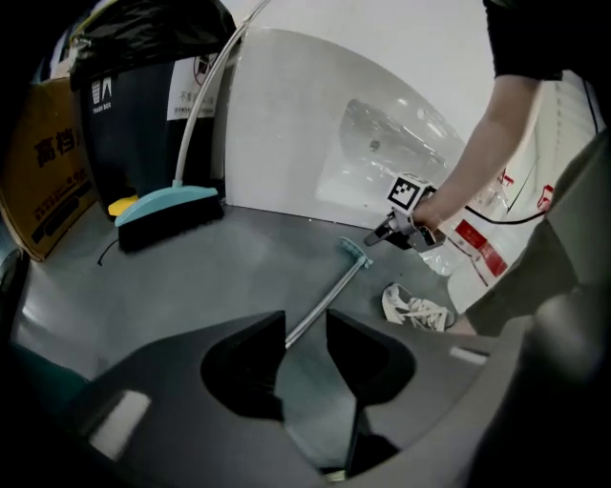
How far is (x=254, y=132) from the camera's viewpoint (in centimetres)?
29.8

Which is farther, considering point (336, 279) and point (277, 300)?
point (336, 279)

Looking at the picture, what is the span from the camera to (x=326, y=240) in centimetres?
44.7

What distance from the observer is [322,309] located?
27.3 centimetres

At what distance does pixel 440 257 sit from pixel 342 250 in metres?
0.53

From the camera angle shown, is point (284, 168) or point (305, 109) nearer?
point (305, 109)

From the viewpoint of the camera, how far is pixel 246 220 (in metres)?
0.40

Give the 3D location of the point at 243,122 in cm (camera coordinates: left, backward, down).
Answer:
(15.5, -27.5, -29.7)

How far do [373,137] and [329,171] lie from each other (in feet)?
0.53

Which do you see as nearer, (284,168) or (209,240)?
(209,240)

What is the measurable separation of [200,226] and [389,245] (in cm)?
65.8

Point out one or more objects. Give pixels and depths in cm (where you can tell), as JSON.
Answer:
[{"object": "black bin", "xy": [143, 104]}, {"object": "handle", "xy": [325, 301], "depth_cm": 29.0}, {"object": "teal broom", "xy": [167, 205]}]

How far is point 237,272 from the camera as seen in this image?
28.3 centimetres

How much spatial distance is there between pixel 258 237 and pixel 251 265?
0.09m

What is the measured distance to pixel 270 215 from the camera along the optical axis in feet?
1.48

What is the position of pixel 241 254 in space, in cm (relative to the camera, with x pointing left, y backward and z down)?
(15.3, -31.7, 2.6)

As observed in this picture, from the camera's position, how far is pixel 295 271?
0.33 metres

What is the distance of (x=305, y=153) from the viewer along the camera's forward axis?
1.165 feet
